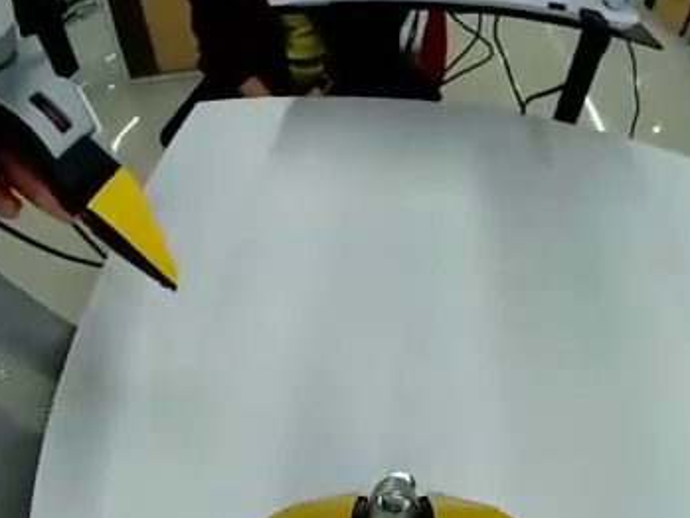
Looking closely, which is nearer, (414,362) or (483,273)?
(414,362)

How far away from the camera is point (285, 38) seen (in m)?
0.827

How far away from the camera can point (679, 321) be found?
0.231 m

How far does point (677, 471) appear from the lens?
0.554ft

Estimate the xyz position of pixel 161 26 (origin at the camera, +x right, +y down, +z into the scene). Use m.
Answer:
(-0.972, -1.237, 1.799)

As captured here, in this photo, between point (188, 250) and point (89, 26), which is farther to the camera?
point (89, 26)

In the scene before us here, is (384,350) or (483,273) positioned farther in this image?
(483,273)

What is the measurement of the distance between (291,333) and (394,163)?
0.165 metres

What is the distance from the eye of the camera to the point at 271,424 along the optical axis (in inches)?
8.23

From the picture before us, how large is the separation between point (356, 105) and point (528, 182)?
0.175m

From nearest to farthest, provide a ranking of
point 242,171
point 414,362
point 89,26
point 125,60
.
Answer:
point 414,362
point 242,171
point 125,60
point 89,26

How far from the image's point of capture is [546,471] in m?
0.183

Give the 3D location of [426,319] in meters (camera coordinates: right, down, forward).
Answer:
(0.048, 0.035, 0.243)

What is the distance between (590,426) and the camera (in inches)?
7.69

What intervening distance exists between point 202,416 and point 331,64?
2.672 ft

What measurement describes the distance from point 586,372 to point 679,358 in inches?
3.30

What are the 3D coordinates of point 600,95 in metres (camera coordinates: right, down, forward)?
(1.363, -0.957, 1.882)

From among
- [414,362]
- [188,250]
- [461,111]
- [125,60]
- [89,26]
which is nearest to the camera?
[414,362]

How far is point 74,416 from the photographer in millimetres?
213

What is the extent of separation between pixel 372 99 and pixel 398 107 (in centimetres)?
2.8

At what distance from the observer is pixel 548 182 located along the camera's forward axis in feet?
1.034

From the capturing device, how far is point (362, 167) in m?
0.328

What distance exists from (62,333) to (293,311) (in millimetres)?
175
